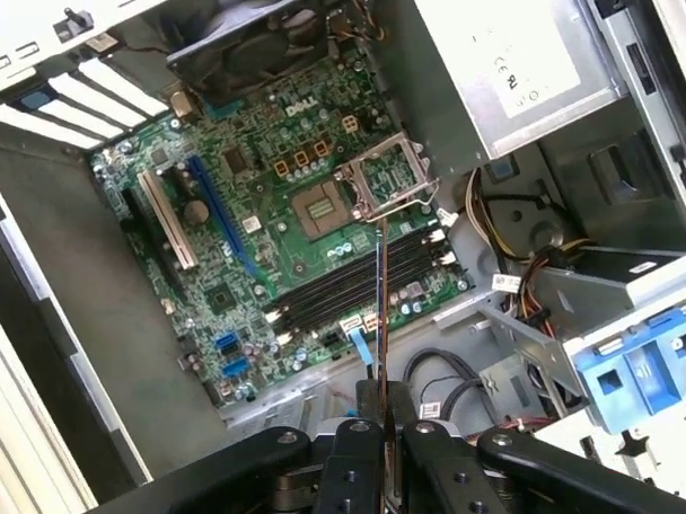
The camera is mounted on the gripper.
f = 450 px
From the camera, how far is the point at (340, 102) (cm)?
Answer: 37.1 cm
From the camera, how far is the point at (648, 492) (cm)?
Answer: 8.3 cm
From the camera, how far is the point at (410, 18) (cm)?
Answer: 24.6 cm
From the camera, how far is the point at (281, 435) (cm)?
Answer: 11.0 cm
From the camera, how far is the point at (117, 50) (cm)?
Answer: 24.1 cm
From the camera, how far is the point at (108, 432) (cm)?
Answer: 23.2 cm
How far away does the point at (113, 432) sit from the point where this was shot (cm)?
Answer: 23.3 cm
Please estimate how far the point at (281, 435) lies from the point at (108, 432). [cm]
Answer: 17.0 cm
